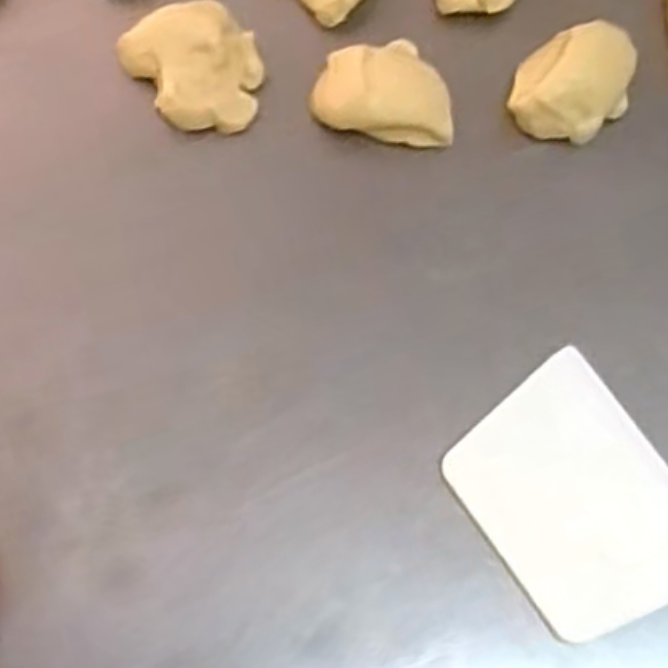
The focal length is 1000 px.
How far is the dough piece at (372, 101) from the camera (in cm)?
54.0
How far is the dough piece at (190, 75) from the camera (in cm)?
54.3
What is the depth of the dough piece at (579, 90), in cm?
53.9
